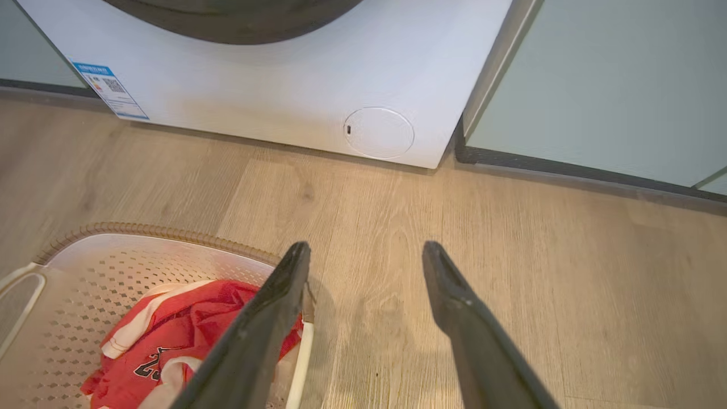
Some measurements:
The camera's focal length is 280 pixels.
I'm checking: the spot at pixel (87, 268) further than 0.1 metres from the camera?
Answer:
Yes.
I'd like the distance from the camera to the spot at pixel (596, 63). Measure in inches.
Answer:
12.3
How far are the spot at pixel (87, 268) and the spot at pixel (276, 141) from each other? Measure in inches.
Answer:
12.3
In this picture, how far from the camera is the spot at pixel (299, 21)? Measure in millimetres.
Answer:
263
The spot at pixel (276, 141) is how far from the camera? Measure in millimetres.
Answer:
502
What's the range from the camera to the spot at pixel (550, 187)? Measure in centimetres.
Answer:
54.3
